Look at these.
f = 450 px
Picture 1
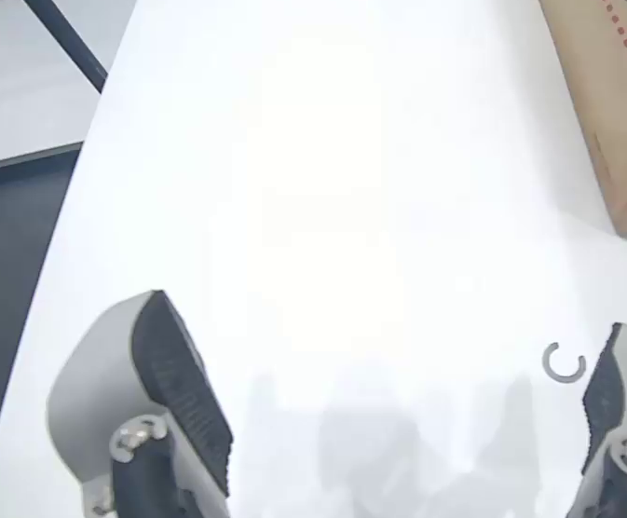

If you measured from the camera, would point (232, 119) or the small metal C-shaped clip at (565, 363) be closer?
small metal C-shaped clip at (565, 363)
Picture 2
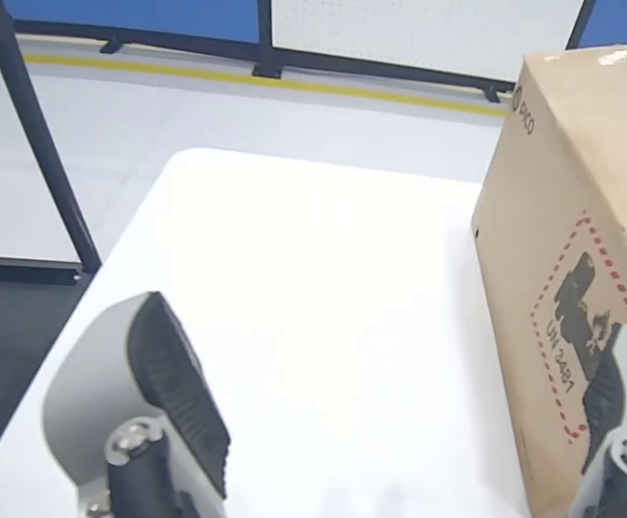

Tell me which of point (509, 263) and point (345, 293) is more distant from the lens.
point (345, 293)
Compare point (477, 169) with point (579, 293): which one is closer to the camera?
point (579, 293)
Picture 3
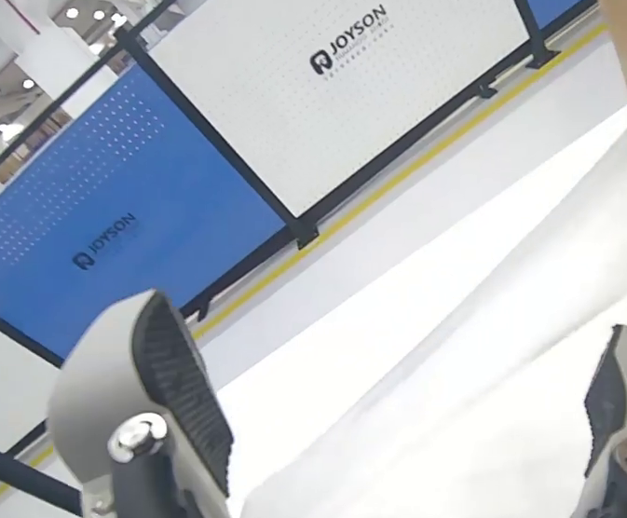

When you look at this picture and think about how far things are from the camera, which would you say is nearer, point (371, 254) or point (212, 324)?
point (371, 254)
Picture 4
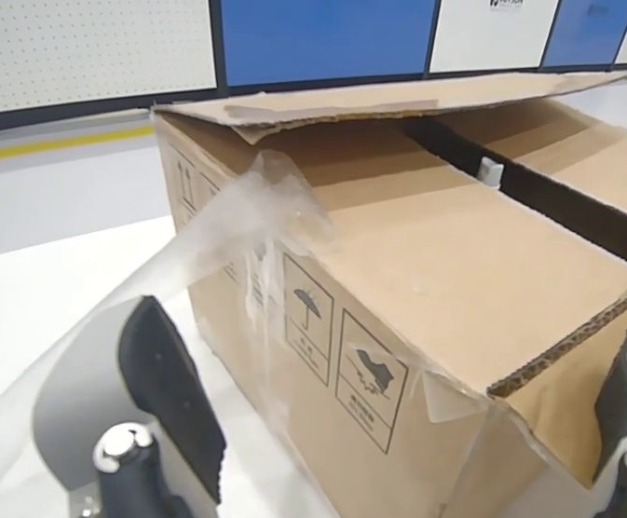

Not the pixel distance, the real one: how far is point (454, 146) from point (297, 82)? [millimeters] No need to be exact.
2619
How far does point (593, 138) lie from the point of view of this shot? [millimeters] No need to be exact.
288
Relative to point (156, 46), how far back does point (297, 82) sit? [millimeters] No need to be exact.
483
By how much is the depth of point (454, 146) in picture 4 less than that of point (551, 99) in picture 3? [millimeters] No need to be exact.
1506
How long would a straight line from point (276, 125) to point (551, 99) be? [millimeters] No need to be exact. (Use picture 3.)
1219
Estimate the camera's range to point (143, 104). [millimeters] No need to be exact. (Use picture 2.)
2030
